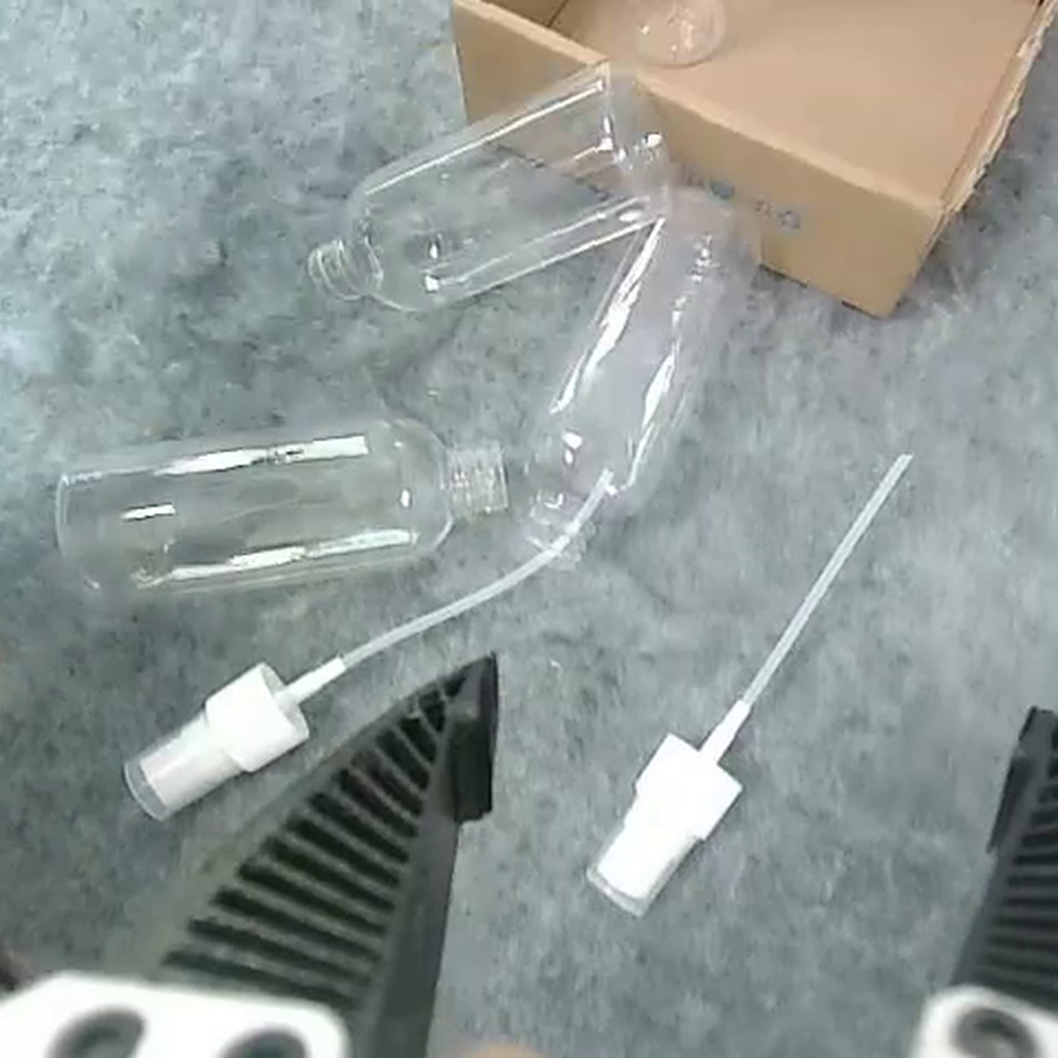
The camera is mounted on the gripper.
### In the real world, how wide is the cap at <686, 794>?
around 1.8cm

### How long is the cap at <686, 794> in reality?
around 4.3cm

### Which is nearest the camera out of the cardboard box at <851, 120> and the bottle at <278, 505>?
the bottle

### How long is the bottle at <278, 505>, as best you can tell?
around 12.7cm

